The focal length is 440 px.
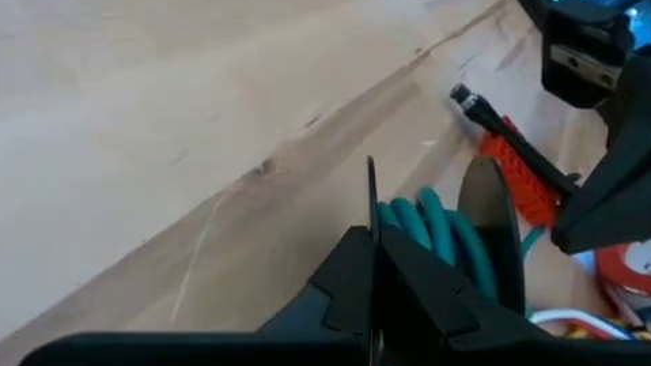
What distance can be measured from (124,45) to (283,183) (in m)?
0.065

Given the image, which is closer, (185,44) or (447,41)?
(185,44)

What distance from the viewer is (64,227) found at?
0.100m

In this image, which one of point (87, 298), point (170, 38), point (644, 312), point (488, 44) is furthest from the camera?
point (488, 44)

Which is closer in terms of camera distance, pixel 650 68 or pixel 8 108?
pixel 8 108

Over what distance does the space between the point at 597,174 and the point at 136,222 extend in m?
0.161

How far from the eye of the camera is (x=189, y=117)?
0.135 meters

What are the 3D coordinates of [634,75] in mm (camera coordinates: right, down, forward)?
(127, -44, 178)

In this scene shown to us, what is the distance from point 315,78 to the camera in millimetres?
184

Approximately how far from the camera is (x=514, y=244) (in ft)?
0.361

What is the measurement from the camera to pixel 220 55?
0.153m

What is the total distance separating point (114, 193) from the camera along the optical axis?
111mm

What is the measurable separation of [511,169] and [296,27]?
14.6 cm

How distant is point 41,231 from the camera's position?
0.097 meters

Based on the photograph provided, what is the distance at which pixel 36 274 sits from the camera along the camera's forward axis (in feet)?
0.306

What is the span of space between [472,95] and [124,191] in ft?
0.689

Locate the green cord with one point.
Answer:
[431,223]

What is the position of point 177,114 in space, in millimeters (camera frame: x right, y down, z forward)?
(-45, -21, 132)
